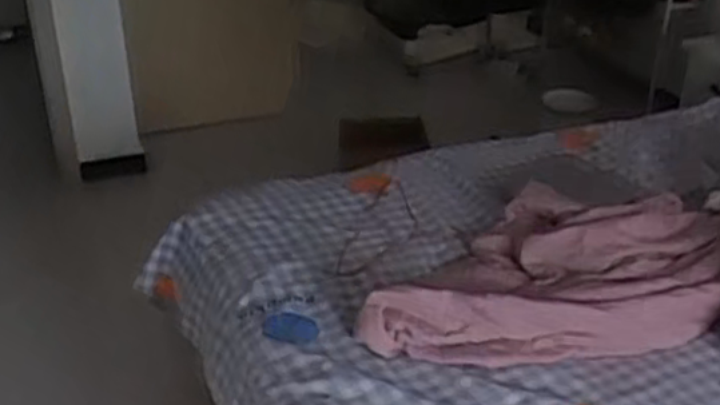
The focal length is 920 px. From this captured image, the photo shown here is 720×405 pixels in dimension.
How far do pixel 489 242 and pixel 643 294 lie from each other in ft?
1.033

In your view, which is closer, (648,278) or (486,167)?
(648,278)

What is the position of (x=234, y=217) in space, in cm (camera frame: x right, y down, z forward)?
(-26.3, 3.1, 193.9)

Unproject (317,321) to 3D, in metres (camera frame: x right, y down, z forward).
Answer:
(-0.077, 0.213, 1.651)

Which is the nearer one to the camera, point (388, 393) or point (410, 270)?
point (388, 393)

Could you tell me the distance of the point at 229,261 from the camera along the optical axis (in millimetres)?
1812

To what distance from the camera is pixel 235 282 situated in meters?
1.735

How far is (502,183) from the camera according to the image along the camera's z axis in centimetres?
188.5

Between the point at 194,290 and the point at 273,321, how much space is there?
22.4cm

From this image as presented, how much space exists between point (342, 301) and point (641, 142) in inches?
32.74

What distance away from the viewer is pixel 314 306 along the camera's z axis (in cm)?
167.0

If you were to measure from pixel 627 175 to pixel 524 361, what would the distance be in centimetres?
62.1

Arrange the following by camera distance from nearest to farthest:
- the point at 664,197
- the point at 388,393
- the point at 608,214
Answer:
the point at 388,393 → the point at 608,214 → the point at 664,197

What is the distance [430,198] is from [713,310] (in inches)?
24.40

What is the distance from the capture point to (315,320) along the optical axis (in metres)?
1.651

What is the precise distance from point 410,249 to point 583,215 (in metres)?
0.347

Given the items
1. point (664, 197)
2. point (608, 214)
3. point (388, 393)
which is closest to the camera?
point (388, 393)

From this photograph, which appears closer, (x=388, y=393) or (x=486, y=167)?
(x=388, y=393)

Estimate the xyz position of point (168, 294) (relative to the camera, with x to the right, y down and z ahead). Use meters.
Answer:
(-0.409, 0.198, 1.983)

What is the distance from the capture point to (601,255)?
1.634m

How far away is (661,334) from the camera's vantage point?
155.9 cm

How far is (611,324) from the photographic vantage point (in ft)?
5.076

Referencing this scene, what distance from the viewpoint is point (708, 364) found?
1528 mm
